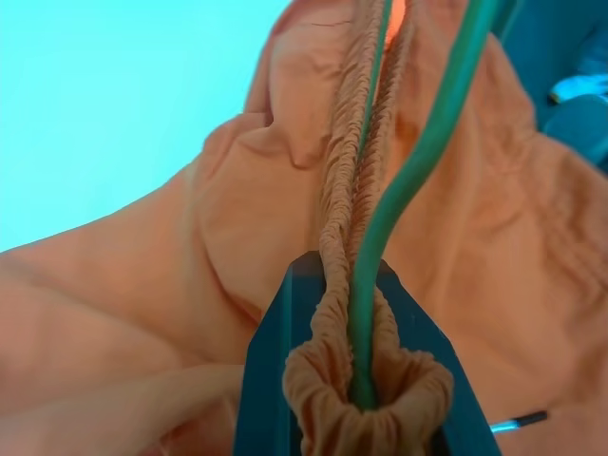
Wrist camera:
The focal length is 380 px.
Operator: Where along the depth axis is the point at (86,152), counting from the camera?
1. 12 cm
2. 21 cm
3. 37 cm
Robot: 2.
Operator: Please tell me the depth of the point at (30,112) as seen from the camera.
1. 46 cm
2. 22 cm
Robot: 2.
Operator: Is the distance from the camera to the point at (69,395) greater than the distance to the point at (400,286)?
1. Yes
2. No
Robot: 1.
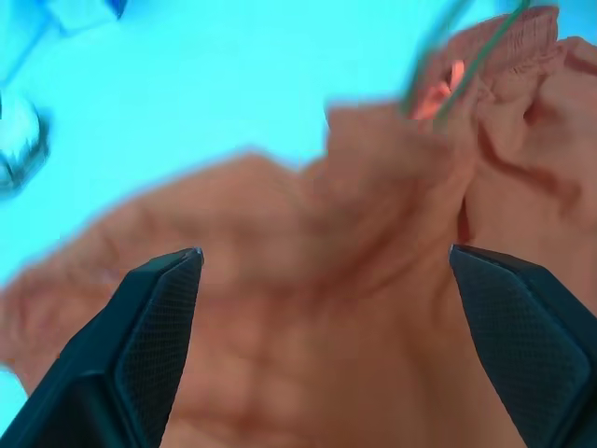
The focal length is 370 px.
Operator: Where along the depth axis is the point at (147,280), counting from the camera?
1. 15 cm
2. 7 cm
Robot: 2.
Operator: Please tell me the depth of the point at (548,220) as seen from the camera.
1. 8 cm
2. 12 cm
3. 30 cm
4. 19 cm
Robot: 4.
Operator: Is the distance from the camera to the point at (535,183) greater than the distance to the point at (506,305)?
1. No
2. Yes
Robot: 2.
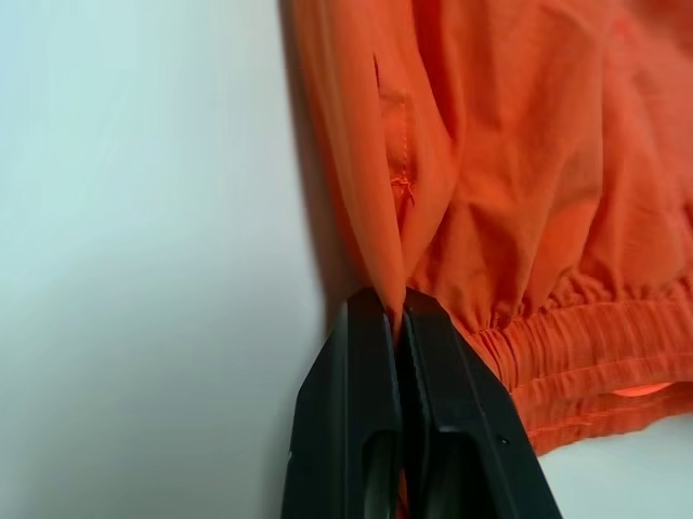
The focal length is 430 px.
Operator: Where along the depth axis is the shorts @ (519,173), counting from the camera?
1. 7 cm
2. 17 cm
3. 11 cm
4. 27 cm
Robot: 3.
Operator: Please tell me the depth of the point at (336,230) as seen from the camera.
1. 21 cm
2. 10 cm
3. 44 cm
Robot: 2.
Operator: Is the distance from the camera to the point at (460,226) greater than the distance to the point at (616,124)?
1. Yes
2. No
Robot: 2.
